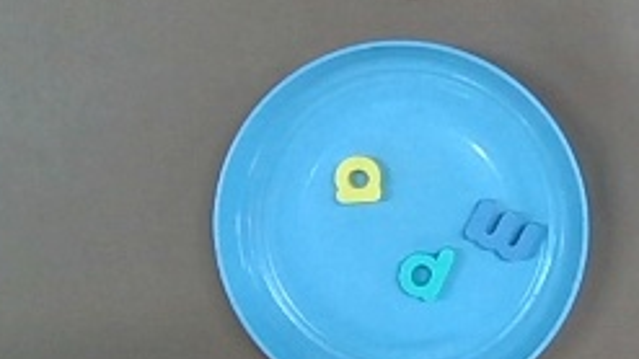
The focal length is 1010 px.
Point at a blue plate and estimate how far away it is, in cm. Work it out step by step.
Pixel: (335, 287)
Opposite edges: (216, 227), (585, 227)
Apparent size = 585 - 216 = 369 px
Real size ≈ 19.6 cm
Distance from the camera = focal length × real size / apparent size = 1010 × 19.6 / 369 = 53.6 cm
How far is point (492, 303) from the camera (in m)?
0.550
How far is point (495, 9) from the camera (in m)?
0.538
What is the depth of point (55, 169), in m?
0.555
